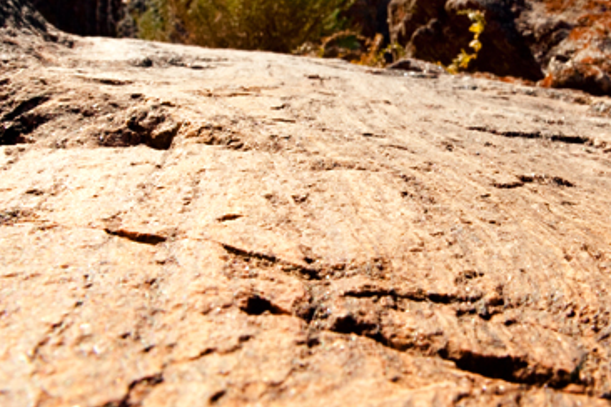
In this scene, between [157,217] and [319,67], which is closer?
[157,217]

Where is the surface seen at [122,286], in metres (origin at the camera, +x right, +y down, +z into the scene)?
(-0.24, 0.11, 0.91)

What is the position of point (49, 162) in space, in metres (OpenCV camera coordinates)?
(-0.51, -0.09, 1.38)

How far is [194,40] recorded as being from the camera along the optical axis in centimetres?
477

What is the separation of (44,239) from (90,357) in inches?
13.3

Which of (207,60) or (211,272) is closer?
(211,272)

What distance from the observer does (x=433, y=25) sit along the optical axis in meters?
4.45

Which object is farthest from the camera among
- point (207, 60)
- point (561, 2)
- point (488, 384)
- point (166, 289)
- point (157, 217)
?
point (561, 2)

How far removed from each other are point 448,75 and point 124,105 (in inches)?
72.2

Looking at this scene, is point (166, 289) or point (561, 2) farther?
point (561, 2)

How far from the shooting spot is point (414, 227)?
3.58 ft

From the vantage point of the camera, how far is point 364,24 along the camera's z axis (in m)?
7.81

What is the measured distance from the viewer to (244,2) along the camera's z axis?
434 centimetres

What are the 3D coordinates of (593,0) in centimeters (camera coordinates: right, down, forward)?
(189, -134, 377)

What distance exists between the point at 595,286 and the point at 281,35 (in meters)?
3.89

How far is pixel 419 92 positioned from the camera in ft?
7.55

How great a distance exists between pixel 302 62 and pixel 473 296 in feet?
6.60

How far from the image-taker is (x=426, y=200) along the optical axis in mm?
1209

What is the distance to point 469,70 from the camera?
13.7 feet

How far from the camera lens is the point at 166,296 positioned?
2.89 feet

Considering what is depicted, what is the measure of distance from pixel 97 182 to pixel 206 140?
0.92 ft

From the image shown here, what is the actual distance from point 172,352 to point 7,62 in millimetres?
1473

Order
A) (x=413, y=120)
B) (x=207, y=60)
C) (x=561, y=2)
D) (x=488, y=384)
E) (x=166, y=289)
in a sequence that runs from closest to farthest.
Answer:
(x=488, y=384) → (x=166, y=289) → (x=413, y=120) → (x=207, y=60) → (x=561, y=2)
